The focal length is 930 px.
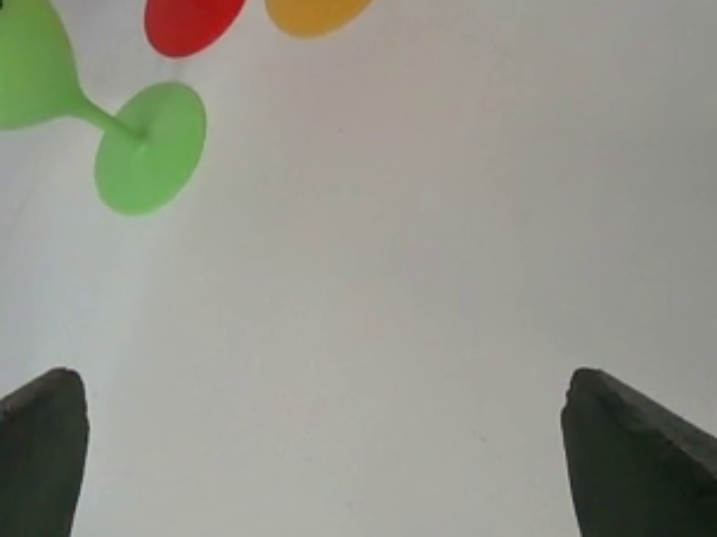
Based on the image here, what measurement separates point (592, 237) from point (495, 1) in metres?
0.120

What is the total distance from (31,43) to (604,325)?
0.250 meters

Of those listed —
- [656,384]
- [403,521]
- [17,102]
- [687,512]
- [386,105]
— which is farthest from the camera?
[386,105]

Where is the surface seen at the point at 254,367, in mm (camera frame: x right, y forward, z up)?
(-46, 406, -44)

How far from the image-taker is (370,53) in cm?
42.6

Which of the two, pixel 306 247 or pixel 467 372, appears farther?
pixel 306 247

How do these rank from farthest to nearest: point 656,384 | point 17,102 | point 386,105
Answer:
point 386,105
point 17,102
point 656,384

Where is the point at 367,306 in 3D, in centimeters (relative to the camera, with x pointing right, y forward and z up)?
(0.4, 38.5, -1.6)

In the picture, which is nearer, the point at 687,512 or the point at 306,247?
the point at 687,512

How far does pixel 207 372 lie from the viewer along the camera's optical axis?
0.420 meters

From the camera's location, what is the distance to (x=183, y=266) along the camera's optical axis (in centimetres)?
44.8

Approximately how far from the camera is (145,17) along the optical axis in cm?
51.9

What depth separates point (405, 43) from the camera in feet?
1.368

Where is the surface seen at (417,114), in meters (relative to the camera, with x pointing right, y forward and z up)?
(0.025, 0.401, 0.066)

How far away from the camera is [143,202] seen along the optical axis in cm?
47.6

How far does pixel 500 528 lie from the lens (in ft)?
1.073

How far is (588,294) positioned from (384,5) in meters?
0.176

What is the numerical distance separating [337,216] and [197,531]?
0.149 metres

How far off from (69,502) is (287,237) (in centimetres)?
28.7

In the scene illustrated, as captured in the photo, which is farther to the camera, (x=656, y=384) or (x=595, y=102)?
(x=595, y=102)

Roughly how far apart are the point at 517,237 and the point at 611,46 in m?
0.084

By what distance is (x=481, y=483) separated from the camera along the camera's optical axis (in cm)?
33.6

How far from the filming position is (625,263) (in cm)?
33.3
